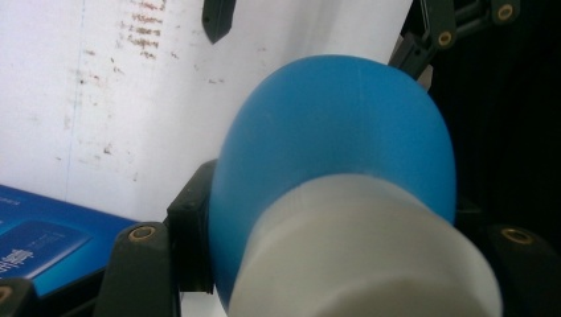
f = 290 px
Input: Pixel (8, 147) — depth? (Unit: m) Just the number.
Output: 0.32
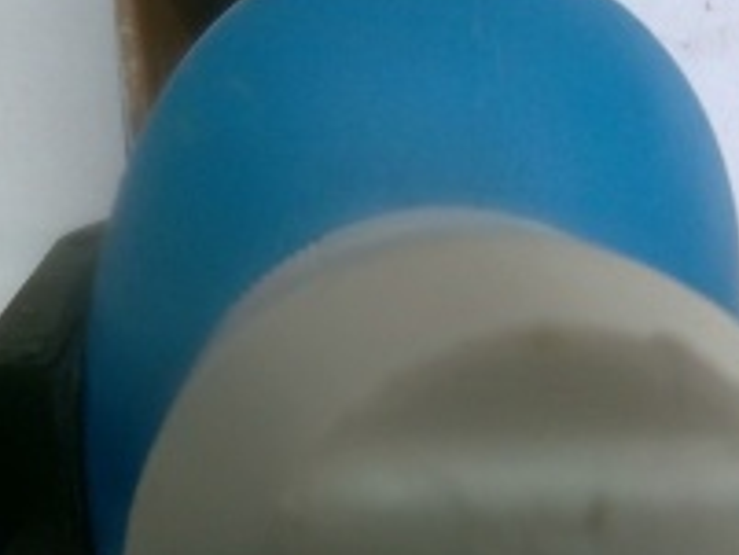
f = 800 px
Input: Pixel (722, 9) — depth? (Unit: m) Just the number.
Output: 0.36
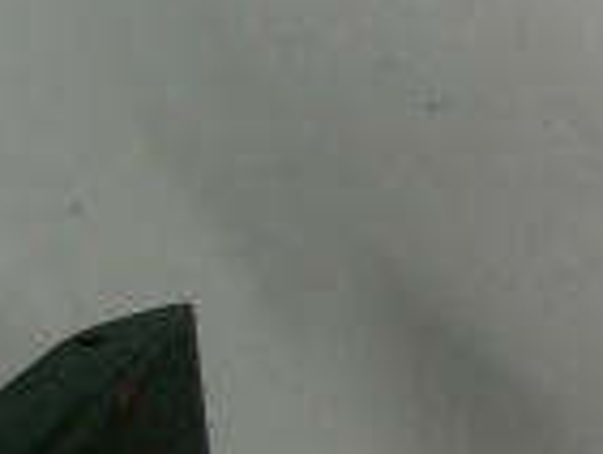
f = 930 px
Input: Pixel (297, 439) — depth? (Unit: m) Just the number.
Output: 0.13
